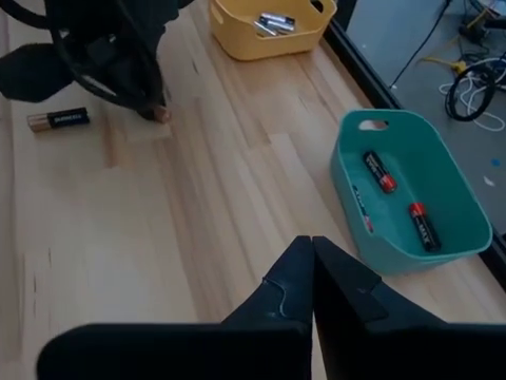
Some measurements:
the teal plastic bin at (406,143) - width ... 11.1 centimetres.
